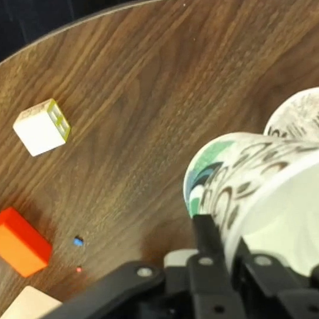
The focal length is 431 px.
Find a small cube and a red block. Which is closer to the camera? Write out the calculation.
Small cube: at (43, 127), depth ≈ 33.2 cm
Red block: at (16, 242), depth ≈ 38.9 cm
Compare the depths: 33.2 < 38.9
Closer: small cube
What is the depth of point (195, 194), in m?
0.206
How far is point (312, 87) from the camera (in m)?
0.339
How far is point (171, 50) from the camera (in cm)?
32.7
